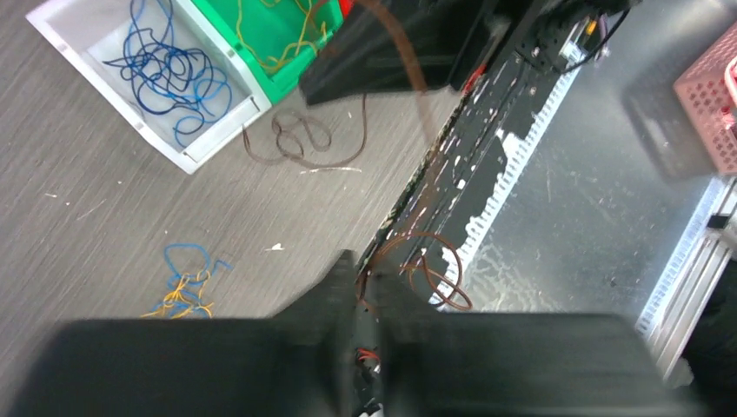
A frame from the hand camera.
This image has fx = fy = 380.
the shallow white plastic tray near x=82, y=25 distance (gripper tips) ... 0.40 meters
